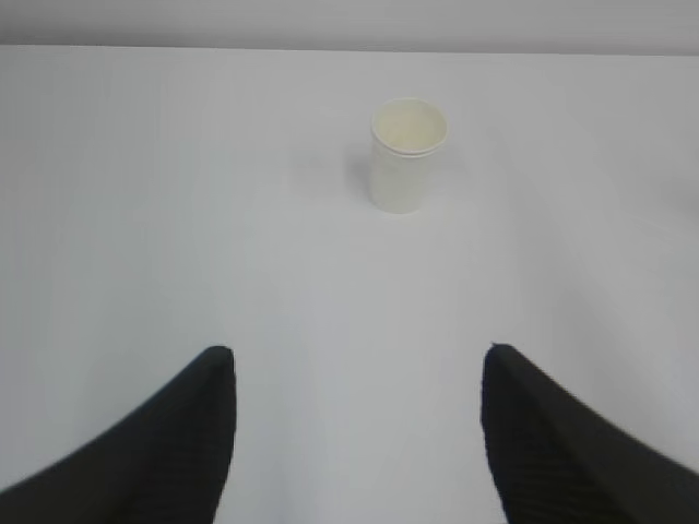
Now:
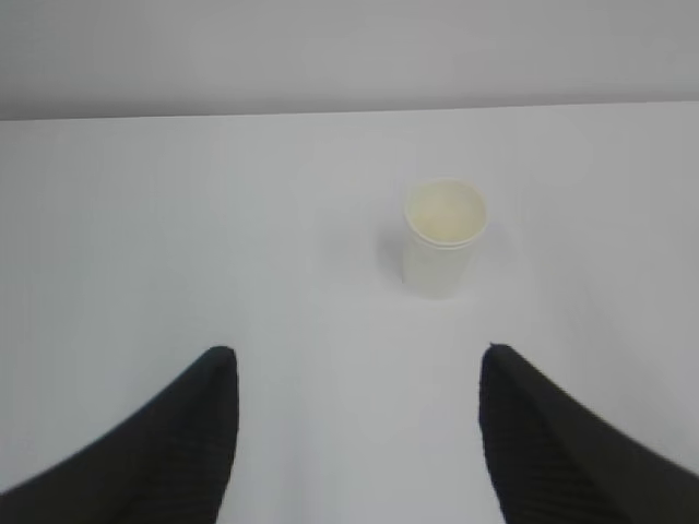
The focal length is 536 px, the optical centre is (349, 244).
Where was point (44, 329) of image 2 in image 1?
[25, 228]
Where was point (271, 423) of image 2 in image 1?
[244, 311]
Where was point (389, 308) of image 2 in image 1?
[355, 220]
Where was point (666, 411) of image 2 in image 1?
[600, 307]
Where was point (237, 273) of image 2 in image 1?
[212, 186]
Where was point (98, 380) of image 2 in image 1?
[80, 273]
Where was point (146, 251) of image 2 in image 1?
[124, 164]
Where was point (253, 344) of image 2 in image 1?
[228, 247]
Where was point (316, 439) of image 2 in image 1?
[286, 325]
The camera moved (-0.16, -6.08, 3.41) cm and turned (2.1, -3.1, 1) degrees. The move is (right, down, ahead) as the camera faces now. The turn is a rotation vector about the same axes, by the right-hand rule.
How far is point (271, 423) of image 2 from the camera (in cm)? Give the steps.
Match in image 1: (244, 311)
Lens distortion: small
Corrected for the turn = (244, 311) rotated by (-2.1, 3.1, -1) degrees = (275, 332)
Shift in y = 332 − 423 = -91 px
Pixels from centre = 332 − 244 = 88 px
Depth = (focal length × move down − pixels from centre × move ahead) / shift = (536 × (-6.08) − 88 × 3.41) / (-91) = (-3258.88 − 300.08) / (-91) = -3558.96 / (-91) = 39.1 cm
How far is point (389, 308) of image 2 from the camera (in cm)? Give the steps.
Match in image 1: (355, 220)
Lens distortion: small
Corrected for the turn = (355, 220) rotated by (-2.1, 3.1, -1) degrees = (384, 239)
Shift in y = 239 − 308 = -69 px
Pixels from centre = 239 − 244 = -5 px
Depth = (focal length × move down − pixels from centre × move ahead) / shift = (536 × (-6.08) − (-5) × 3.41) / (-69) = (-3258.88 − (-17.05)) / (-69) = -3241.83 / (-69) = 47.0 cm
